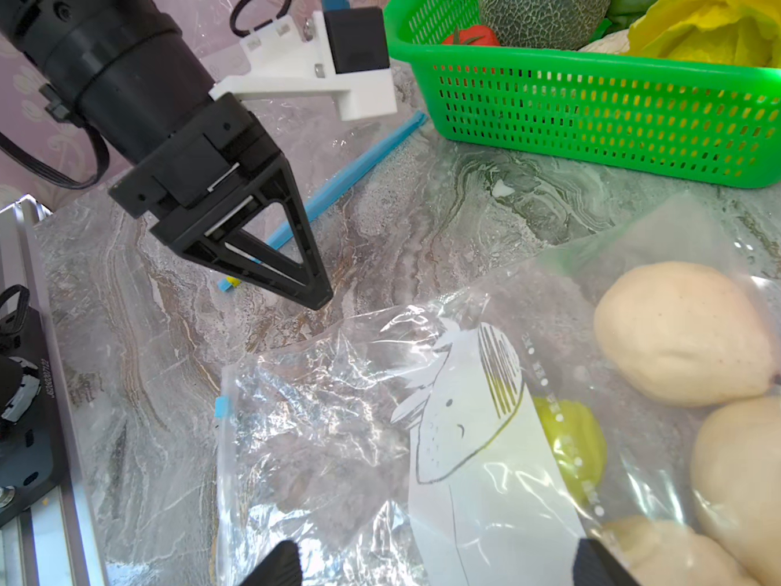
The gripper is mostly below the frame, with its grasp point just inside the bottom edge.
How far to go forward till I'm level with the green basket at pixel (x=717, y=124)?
9.2in
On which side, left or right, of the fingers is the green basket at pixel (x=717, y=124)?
Right
